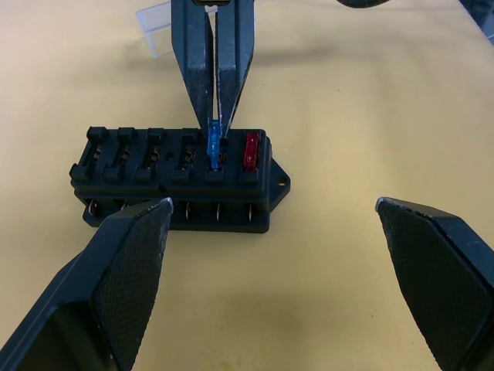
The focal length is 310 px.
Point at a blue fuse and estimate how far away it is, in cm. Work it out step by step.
Location: (214, 129)
Endpoints: (212, 168), (215, 120)
Apparent size = sqrt((215 - 212)^2 + (168 - 120)^2) = 48 px
Real size: about 2.4 cm
Depth = focal length * real size / apparent size = 310 * 2.4 / 48 = 15.5 cm
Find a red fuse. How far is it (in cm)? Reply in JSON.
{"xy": [252, 138], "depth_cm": 14.4}
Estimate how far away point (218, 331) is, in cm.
12.7
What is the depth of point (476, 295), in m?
0.060
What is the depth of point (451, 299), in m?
0.066
